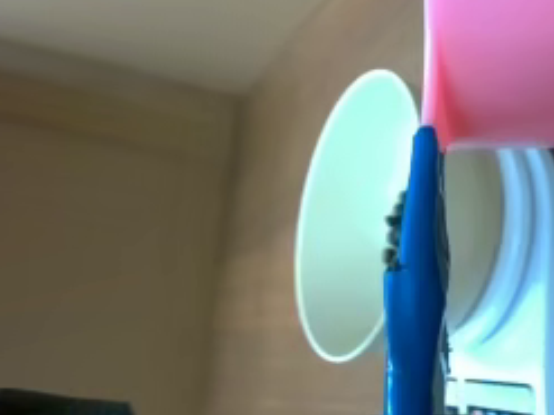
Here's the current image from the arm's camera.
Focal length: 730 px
The spot at <155, 164> has a depth from the camera of 1162 millimetres.
The spot at <99, 301> has a depth from the camera of 1117 millimetres.
The spot at <492, 283> has a depth from the camera of 375 millimetres.
The spot at <176, 158> has a depth from the camera of 1171 millimetres.
The spot at <259, 290> has a depth from the camera of 940 millimetres.
